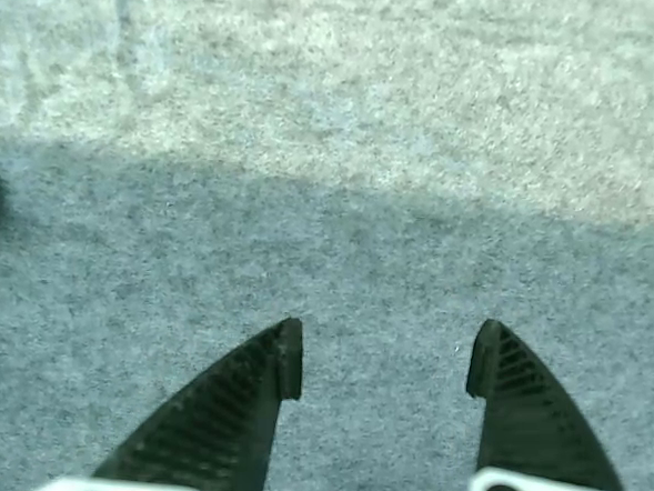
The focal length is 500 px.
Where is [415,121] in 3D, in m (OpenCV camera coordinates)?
(0.033, -0.045, 0.183)

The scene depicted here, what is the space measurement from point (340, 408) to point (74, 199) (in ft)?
0.446

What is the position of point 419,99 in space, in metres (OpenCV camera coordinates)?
(0.033, -0.053, 0.181)

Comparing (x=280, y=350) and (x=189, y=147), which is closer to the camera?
(x=280, y=350)

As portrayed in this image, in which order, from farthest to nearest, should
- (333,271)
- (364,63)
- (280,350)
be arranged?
(333,271) → (364,63) → (280,350)

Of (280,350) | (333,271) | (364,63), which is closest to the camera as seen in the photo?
(280,350)

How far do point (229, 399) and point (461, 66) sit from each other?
5.50 inches

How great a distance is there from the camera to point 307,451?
22.3 cm

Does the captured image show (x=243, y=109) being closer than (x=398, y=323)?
Yes

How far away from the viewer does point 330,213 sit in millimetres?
193

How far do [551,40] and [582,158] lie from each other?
4.4 centimetres

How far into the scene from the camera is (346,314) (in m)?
0.205

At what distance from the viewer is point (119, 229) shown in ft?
0.638

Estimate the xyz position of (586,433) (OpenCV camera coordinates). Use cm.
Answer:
(4.5, 3.3, 8.6)

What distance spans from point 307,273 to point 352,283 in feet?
0.062

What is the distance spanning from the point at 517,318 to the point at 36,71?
0.670 ft

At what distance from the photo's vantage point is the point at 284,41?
0.175m

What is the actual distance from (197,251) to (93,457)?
0.106 meters

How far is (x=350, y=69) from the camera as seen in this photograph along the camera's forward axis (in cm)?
17.8

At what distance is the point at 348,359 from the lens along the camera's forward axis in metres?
0.211

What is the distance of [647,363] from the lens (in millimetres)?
210

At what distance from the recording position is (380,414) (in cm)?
21.8

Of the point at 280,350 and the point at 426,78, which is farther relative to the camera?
the point at 426,78
